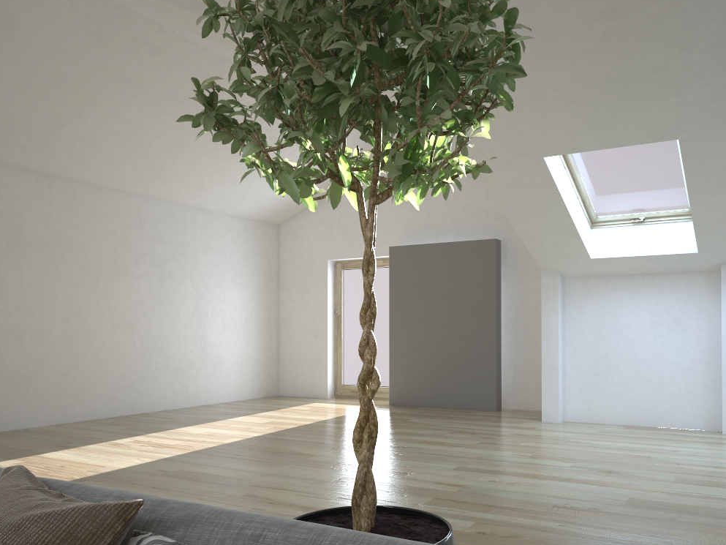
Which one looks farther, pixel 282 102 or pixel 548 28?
pixel 548 28

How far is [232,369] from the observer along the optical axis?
9.69 m

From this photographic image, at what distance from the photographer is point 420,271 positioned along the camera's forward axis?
8.96 metres

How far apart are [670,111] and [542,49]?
1085mm

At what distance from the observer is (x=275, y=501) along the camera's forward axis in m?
3.86

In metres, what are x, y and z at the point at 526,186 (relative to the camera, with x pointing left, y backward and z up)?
(-1.48, -5.88, 0.78)

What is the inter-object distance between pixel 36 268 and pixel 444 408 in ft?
16.8

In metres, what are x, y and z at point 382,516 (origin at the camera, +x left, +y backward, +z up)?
(-0.05, -1.64, -0.63)

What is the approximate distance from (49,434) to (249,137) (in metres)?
6.08

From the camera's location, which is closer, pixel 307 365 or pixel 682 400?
pixel 682 400

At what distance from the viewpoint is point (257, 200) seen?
9684 mm

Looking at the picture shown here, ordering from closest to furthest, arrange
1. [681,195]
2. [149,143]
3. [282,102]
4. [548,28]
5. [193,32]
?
[282,102]
[548,28]
[193,32]
[681,195]
[149,143]

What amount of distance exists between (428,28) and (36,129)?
6.48m

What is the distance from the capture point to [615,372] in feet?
22.8

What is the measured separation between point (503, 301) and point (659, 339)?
229 centimetres

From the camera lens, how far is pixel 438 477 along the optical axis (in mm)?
4443

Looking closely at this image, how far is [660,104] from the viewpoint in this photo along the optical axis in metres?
4.61

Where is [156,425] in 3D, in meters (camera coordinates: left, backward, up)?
(2.28, -7.20, -1.69)

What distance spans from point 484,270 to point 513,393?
5.53ft

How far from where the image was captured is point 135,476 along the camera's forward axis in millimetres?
4615

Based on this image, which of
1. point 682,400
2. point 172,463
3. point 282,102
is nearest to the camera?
point 282,102

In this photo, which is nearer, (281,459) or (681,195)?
(281,459)

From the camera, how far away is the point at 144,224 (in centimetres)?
855
